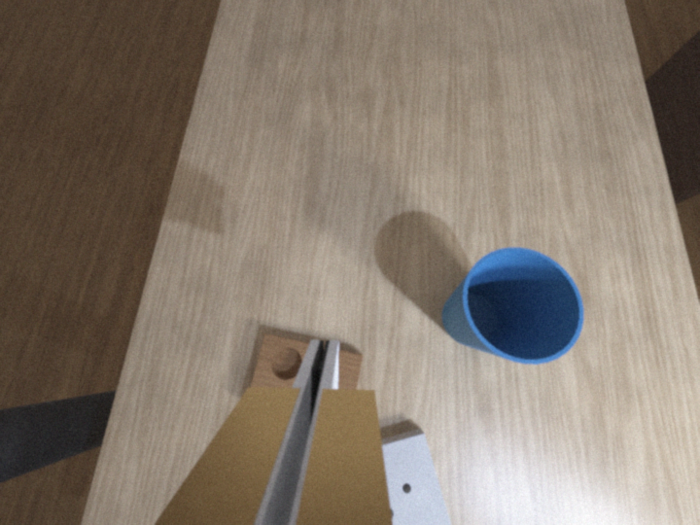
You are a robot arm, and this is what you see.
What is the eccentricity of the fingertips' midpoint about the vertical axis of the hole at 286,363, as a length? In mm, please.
59 mm
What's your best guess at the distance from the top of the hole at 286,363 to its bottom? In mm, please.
13 mm
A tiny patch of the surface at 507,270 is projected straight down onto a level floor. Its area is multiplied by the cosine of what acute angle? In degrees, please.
83°
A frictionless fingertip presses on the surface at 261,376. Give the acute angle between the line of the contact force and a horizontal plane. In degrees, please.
90°
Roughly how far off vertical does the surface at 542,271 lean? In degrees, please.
7°
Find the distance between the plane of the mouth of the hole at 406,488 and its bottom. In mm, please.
9 mm
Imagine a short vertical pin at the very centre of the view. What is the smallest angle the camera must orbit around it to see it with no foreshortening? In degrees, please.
74°
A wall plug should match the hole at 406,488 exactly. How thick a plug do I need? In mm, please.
8 mm
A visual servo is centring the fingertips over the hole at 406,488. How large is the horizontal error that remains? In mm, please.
122 mm
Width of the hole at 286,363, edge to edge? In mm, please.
31 mm
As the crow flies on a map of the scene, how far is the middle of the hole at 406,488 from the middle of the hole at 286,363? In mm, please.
153 mm
